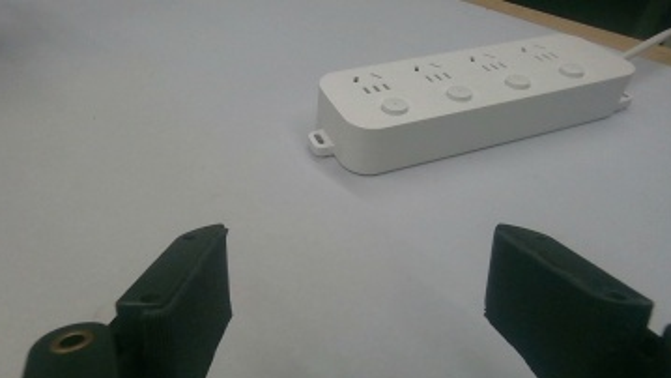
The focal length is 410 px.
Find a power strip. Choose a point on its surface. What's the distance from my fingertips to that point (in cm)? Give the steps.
Where the fingertips would meet: pixel (345, 248), depth ≈ 11.2 cm
Power strip: pixel (412, 111), depth ≈ 22.1 cm
Forward = object depth - fingertip depth = 22.1 - 11.2 = 10.9 cm
Right of the fingertips ≈ 4.5 cm
Down from the fingertips ≈ -6.8 cm
Total distance = √(forward² + right² + down²) = √(10.9² + 4.5² + (-6.8)²) = 13.6 cm
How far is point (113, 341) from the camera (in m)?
0.064
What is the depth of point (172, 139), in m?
0.254
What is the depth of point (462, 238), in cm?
19.9
